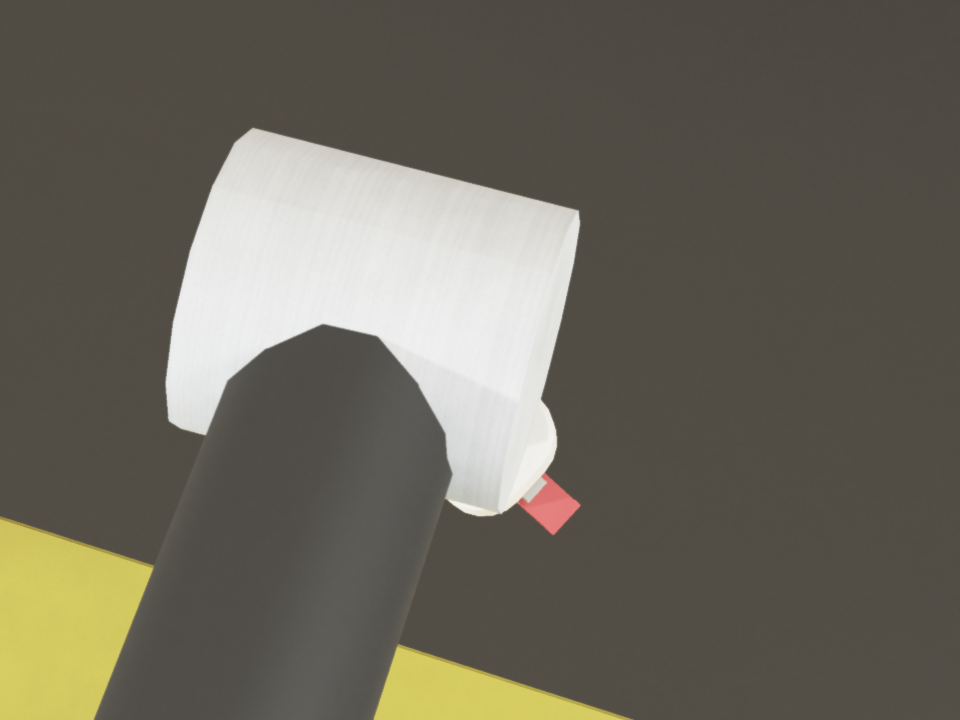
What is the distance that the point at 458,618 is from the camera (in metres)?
2.228

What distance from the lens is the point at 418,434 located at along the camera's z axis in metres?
0.772

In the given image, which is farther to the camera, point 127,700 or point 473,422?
point 473,422

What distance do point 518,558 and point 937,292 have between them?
1.514 ft

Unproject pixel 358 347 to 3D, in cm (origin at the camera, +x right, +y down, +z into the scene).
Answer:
(-3.7, -0.4, 77.4)

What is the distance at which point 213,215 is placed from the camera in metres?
0.785

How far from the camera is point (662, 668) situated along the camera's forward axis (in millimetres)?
2213

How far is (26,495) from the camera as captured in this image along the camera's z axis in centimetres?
226.6

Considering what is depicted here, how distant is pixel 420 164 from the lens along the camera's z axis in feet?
7.819

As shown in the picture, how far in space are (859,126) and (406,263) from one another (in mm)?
1674

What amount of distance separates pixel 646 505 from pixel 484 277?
150.2cm

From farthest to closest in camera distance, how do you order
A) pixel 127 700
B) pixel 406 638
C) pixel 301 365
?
pixel 406 638 → pixel 301 365 → pixel 127 700

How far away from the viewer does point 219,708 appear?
2.306 ft

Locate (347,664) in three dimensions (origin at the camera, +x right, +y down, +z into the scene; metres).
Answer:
(-0.038, 0.087, 0.729)

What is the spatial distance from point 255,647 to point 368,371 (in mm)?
99

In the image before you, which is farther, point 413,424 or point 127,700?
point 413,424

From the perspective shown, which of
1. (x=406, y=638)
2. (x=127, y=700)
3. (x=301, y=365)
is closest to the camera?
(x=127, y=700)

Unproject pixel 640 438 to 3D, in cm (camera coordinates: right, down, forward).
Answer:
(14.4, 7.0, 228.8)

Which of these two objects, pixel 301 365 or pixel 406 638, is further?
pixel 406 638

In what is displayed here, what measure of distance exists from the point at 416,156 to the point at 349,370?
1.629 m

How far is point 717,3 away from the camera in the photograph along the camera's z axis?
8.022 feet

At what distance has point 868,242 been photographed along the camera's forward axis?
2357mm

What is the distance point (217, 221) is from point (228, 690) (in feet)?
0.511
